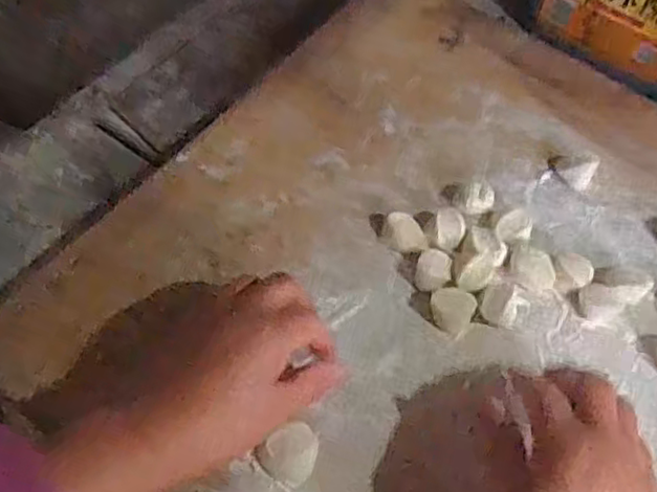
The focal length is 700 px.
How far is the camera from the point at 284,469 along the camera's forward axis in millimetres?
408

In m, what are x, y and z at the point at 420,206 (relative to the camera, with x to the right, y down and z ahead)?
(0.067, -0.028, 0.507)

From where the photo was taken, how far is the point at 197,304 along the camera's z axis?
40.3 centimetres

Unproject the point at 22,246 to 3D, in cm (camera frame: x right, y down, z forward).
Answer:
(-22.4, 0.0, 51.7)

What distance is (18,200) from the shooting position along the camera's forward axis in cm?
53.6

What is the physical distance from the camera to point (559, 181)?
520 millimetres

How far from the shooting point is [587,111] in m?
0.549

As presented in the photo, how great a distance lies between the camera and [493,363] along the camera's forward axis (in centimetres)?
44.9

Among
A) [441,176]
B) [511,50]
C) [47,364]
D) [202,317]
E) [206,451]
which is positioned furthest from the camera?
[511,50]

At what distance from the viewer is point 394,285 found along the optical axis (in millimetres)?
474

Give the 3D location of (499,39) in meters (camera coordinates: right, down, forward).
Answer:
(0.141, -0.171, 0.578)

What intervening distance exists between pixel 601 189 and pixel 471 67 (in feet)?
0.470

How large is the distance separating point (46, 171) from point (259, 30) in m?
0.217

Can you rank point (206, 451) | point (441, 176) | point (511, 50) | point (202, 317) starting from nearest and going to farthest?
point (206, 451) → point (202, 317) → point (441, 176) → point (511, 50)

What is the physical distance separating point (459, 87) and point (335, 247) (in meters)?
0.178

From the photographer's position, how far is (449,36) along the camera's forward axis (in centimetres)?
58.3

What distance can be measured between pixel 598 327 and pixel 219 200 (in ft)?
0.899

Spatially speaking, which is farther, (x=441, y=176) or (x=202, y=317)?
(x=441, y=176)

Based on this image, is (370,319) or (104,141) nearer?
(370,319)

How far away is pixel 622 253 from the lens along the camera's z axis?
0.491m

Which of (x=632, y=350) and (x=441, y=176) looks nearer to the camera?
(x=632, y=350)

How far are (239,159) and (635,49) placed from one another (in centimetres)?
33.5

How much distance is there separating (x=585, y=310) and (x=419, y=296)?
11.0 centimetres
